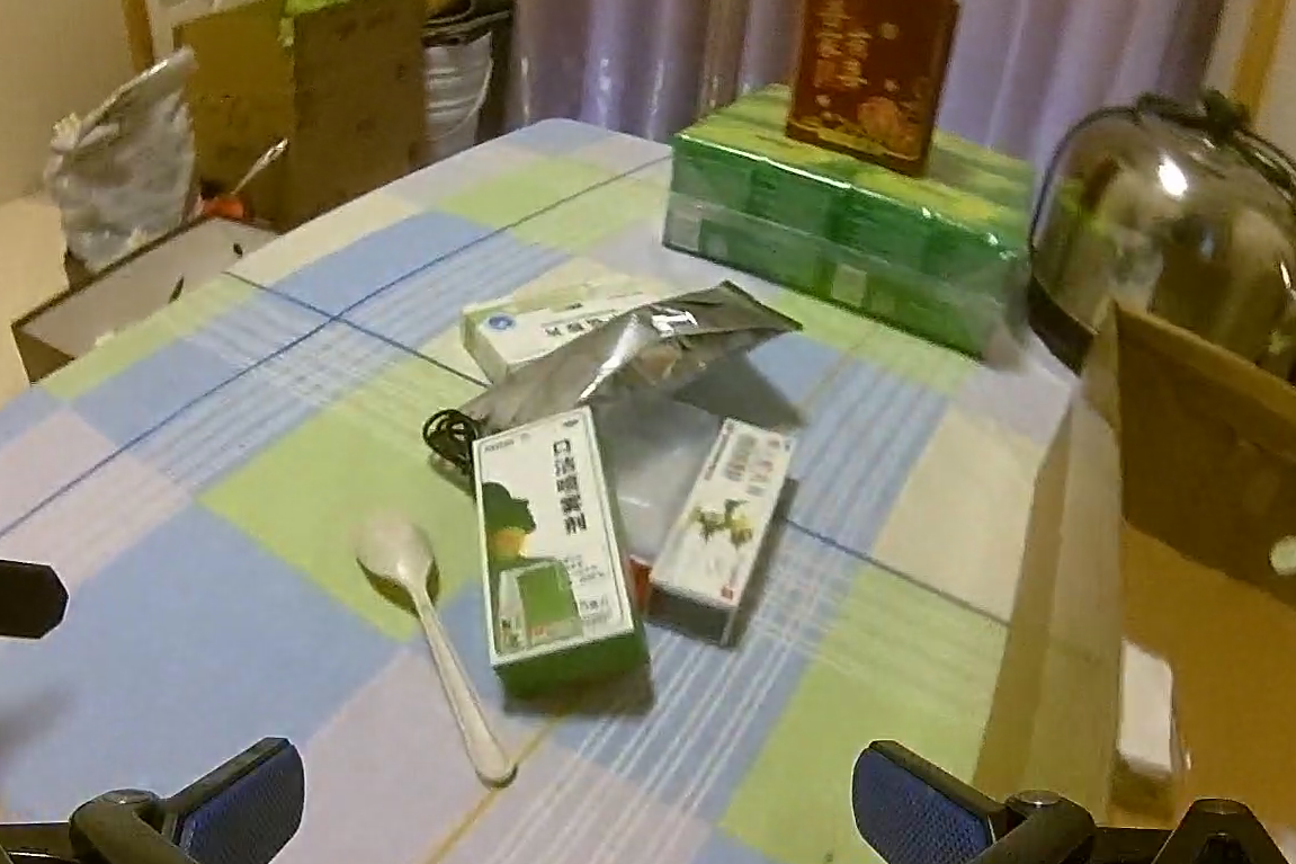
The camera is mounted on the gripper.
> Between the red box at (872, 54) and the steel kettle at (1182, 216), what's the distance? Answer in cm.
approx 25.5 centimeters
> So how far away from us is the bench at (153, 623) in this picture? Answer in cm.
Maybe 34.3 centimeters.
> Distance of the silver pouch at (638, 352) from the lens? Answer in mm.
The depth is 409 millimeters.
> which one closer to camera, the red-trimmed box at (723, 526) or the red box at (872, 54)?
The red-trimmed box, by the look of it.
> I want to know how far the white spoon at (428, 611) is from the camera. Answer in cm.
Around 35.5 centimeters.
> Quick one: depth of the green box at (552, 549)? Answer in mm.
Maybe 331 millimeters.
